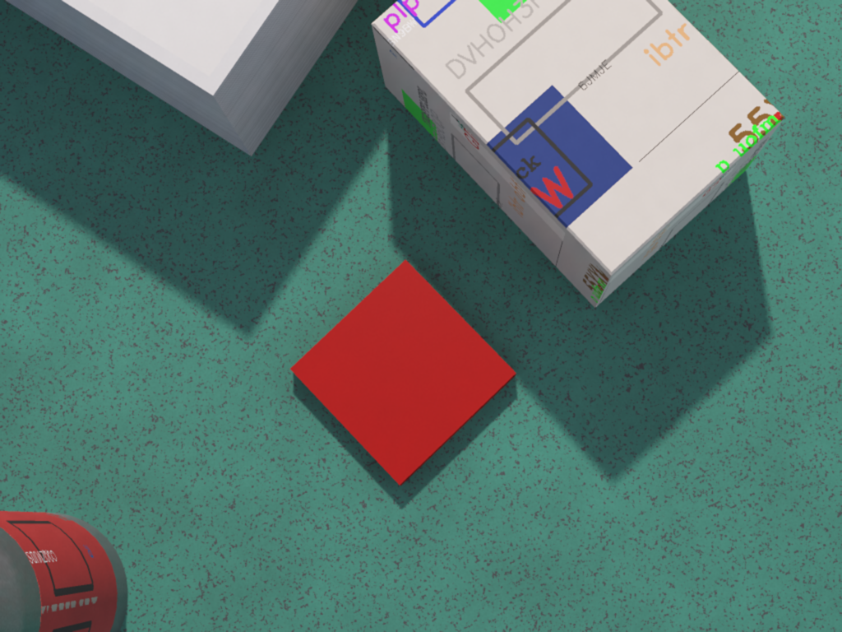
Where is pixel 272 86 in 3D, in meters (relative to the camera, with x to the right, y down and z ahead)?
(-0.054, -0.084, 0.500)

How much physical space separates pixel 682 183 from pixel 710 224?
0.232ft

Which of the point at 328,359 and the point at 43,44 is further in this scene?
the point at 43,44

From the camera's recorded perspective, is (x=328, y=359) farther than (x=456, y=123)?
Yes

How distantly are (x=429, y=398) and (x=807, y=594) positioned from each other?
0.15m

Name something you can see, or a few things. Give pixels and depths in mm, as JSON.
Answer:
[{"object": "box", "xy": [578, 118], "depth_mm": 451}]

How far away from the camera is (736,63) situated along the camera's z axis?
20.53 inches

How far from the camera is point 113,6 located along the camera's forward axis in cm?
53.3

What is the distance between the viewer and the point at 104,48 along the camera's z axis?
499 millimetres

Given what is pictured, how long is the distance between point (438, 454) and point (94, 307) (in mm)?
142

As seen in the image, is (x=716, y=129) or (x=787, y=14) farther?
(x=787, y=14)

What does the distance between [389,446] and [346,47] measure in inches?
6.16

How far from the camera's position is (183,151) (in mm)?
526

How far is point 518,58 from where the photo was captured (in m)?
0.46

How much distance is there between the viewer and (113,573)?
486mm

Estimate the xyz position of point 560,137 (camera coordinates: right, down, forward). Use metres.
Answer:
(0.046, -0.059, 0.450)

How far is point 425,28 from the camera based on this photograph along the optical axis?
0.46 m

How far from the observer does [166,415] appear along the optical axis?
51.1cm
